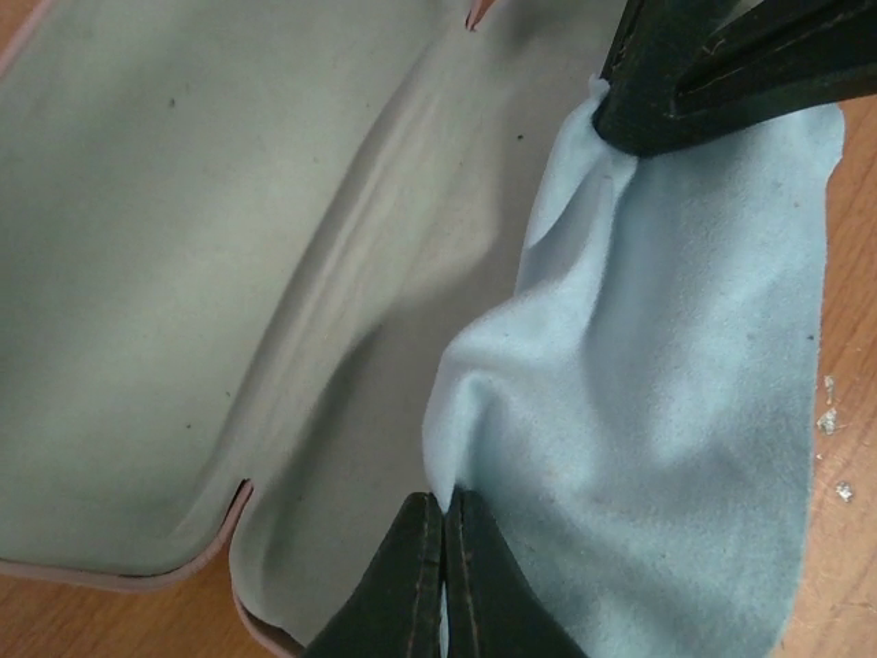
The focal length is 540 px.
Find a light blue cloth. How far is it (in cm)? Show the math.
Location: (625, 407)
Endpoints: (444, 356), (812, 391)
Span in pixels = √((812 - 444)² + (391 - 356)²) = 370 px
Physical span ≈ 7.1 cm
Depth = focal length · physical span / span in pixels = 540 · 7.1 / 370 = 10.4 cm
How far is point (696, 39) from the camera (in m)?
0.088
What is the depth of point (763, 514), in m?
0.095
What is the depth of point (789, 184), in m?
0.103
